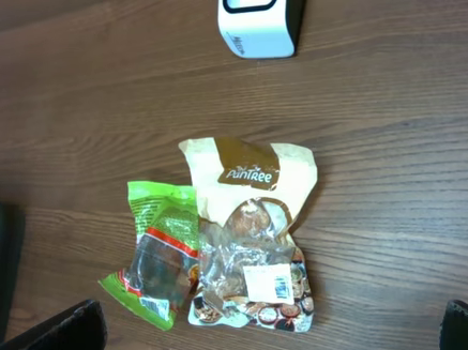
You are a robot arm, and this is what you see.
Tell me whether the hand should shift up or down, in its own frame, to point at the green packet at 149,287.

Down.

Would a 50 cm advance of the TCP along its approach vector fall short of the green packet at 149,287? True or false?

False.

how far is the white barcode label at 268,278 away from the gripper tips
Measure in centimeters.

Approximately 26.1 cm.

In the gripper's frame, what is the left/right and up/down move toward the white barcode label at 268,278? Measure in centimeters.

0.4 cm to the left, 15.4 cm down.

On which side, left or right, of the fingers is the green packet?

Left.

